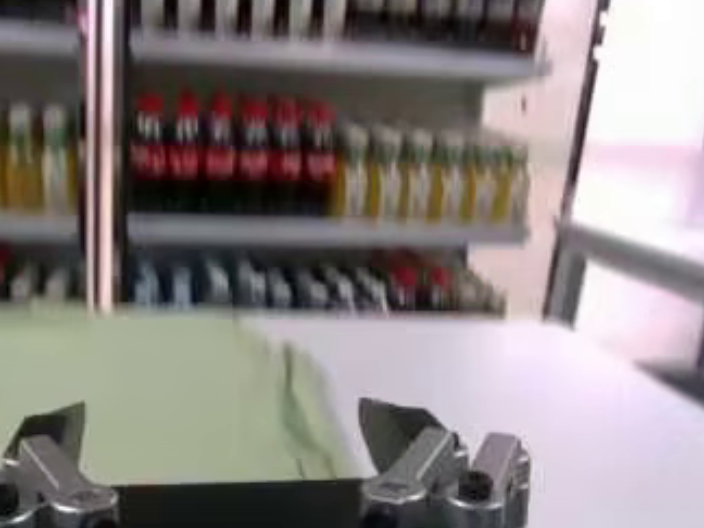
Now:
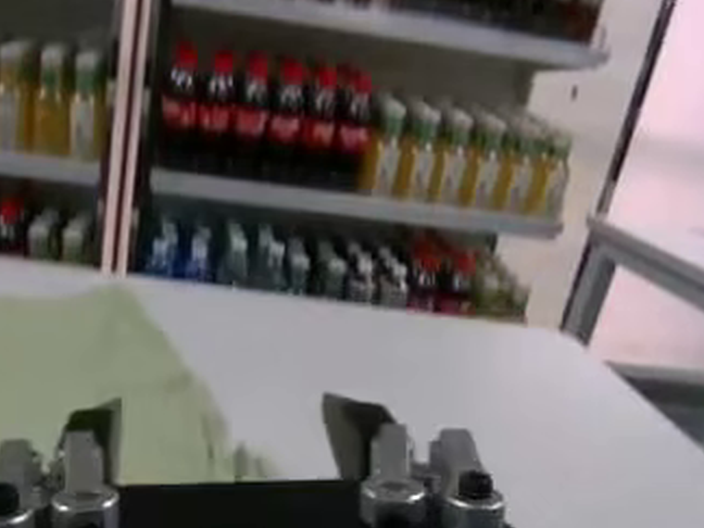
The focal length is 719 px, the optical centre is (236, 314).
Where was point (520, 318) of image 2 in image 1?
[503, 320]
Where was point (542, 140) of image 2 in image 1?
[500, 150]
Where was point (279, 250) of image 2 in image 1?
[260, 284]
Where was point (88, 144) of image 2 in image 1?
[62, 198]
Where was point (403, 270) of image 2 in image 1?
[381, 289]
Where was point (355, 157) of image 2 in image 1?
[324, 185]
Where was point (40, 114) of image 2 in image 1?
[12, 172]
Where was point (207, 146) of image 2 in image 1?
[179, 188]
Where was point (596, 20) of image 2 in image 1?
[536, 34]
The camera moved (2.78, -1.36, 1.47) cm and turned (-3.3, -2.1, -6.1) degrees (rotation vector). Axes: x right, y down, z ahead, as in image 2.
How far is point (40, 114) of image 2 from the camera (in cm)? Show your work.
In image 1: (12, 172)
Lens distortion: small
Corrected for the turn = (12, 172) rotated by (3.3, 2.1, 6.1) degrees = (56, 108)
Shift in x = 56 − 40 = 16 px
Pixels from centre = 56 − 236 = -180 px
Depth = (focal length × move right − pixels from centre × move ahead) / shift = (719 × 2.78 − (-180) × 1.47) / 16 = (1998.82 − (-264.6)) / 16 = 2263.42 / 16 = 141.5 cm
